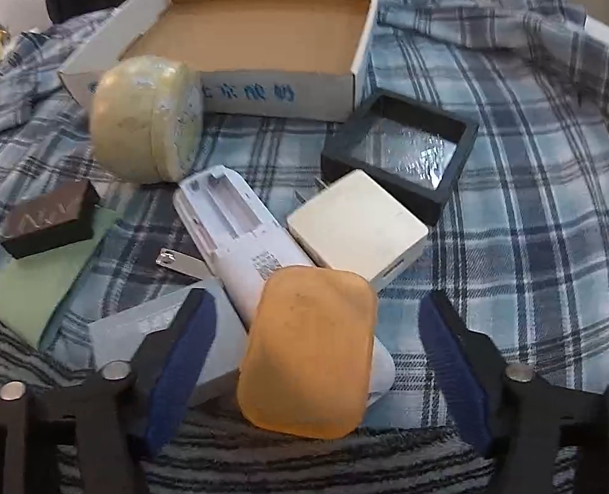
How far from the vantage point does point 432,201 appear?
0.171 metres

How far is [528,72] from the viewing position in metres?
0.240

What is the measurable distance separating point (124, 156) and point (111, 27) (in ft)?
0.673

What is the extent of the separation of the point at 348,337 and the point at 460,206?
10.7 cm

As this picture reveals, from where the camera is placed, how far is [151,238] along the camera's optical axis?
7.92 inches

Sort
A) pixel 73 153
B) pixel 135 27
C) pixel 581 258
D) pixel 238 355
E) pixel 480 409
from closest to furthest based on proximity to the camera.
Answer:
pixel 480 409 → pixel 238 355 → pixel 581 258 → pixel 73 153 → pixel 135 27

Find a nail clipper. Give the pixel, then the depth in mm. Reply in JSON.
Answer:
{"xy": [179, 260], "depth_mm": 183}

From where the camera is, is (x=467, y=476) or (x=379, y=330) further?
(x=379, y=330)

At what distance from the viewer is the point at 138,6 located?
30.0cm

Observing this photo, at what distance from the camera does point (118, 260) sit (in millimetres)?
193

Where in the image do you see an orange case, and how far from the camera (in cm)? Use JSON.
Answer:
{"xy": [309, 353], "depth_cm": 12.3}

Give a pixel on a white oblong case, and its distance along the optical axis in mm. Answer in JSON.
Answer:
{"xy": [235, 229], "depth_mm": 181}

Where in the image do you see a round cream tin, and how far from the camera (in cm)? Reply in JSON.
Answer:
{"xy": [148, 117], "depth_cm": 16.6}

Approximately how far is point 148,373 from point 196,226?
114 mm

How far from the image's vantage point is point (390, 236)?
0.161m

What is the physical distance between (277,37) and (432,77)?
13.6 cm

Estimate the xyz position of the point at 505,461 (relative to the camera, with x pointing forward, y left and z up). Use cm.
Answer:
(5.3, -3.5, -3.9)

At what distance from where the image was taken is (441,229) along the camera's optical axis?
18.5cm

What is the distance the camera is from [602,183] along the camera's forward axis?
0.595 ft

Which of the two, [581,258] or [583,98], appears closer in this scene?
[581,258]

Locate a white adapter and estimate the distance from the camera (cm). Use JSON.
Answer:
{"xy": [356, 229], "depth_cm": 16.6}

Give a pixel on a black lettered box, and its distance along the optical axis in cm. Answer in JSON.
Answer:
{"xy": [51, 216], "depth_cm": 18.8}

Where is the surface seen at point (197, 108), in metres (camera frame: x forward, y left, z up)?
(0.205, 0.063, 0.079)
